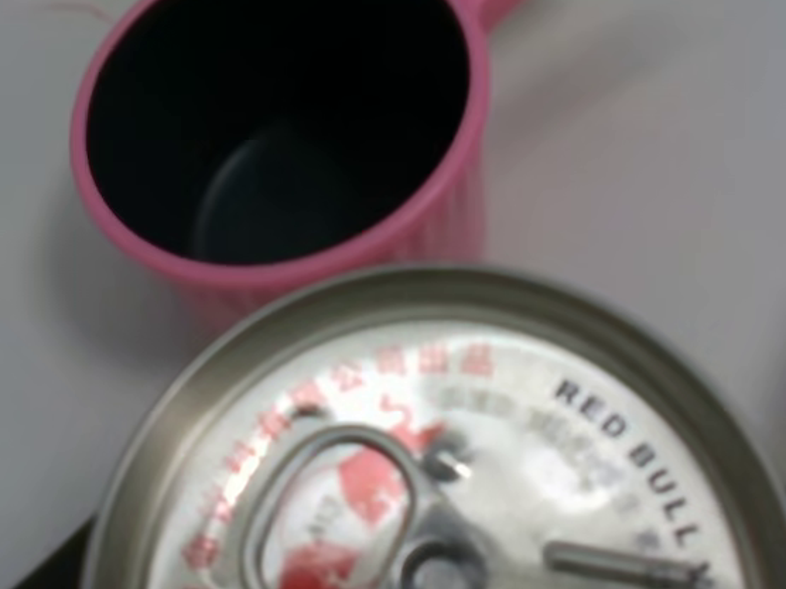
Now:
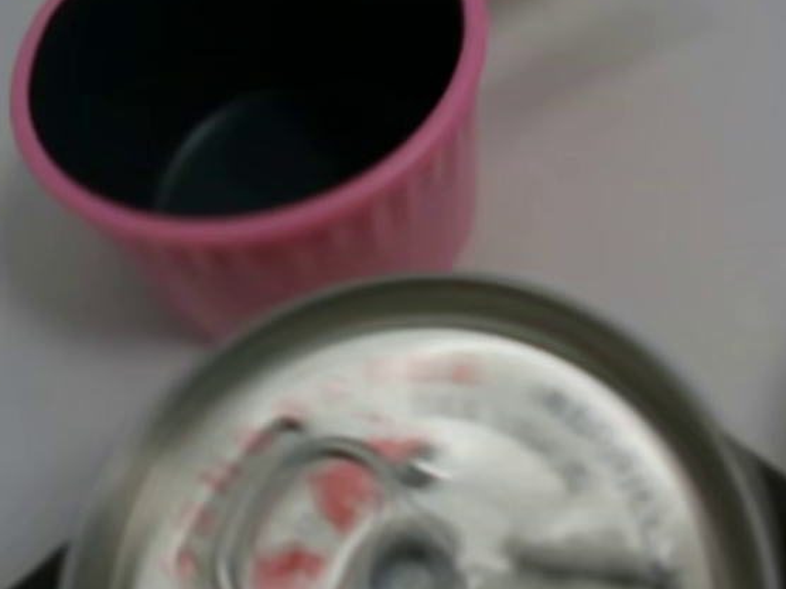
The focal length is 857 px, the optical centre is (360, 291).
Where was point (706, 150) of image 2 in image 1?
[697, 179]
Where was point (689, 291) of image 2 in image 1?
[683, 313]
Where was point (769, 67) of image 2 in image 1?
[756, 98]
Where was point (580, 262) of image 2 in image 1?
[582, 288]
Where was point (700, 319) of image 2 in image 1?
[693, 339]
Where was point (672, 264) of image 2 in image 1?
[667, 288]
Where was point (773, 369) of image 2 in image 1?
[761, 384]
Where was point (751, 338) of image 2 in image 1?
[740, 356]
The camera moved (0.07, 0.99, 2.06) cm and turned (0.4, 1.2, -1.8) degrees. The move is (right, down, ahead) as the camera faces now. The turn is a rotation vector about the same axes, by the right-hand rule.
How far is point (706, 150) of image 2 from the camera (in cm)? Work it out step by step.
Same point in image 1: (697, 179)
Lens distortion: small
Corrected for the turn = (697, 179) rotated by (-0.4, -1.2, 1.8) degrees = (679, 196)
Disparity in y = 196 - 150 = 46 px
Pixels from centre = 196 - 291 = -95 px
Depth = (focal length * move down - pixels from centre * move ahead) / disparity = (857 * 0.99 - (-95) * 2.06) / 46 = (848.43 - (-195.7)) / 46 = 1044.13 / 46 = 22.7 cm
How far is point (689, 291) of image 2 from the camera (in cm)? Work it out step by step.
Same point in image 1: (683, 313)
Lens distortion: small
Corrected for the turn = (683, 313) rotated by (-0.4, -1.2, 1.8) degrees = (662, 329)
Disparity in y = 329 - 291 = 38 px
Pixels from centre = 329 - 291 = 38 px
Depth = (focal length * move down - pixels from centre * move ahead) / disparity = (857 * 0.99 - 38 * 2.06) / 38 = (848.43 - 78.28) / 38 = 770.15 / 38 = 20.3 cm
